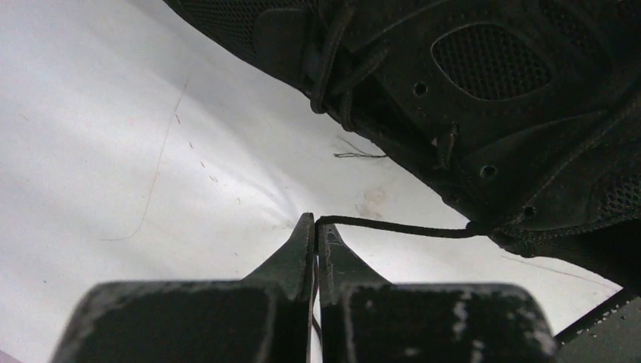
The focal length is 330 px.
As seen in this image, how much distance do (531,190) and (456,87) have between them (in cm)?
4.0

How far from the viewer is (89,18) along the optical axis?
8.09 inches

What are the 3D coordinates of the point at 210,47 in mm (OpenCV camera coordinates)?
(-69, -83, 199)

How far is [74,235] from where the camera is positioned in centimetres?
27.7

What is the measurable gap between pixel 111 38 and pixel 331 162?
0.163m

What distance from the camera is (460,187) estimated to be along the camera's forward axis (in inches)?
4.42

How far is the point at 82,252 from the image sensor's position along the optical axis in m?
0.282

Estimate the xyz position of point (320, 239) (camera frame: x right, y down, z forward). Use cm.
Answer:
(-0.1, 1.9, 10.9)

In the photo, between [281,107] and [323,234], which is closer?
[323,234]

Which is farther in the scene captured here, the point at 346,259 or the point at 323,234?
the point at 323,234

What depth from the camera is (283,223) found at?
0.236 m

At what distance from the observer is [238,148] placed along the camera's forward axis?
0.221 meters

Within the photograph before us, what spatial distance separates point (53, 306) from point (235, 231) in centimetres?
22.8

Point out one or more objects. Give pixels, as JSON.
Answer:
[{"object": "thin black lace", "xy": [394, 227]}]

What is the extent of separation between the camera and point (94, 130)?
0.772ft

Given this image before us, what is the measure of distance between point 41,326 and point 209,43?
34.7cm

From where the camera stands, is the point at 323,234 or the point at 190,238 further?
the point at 190,238

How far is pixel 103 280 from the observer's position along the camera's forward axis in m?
0.290
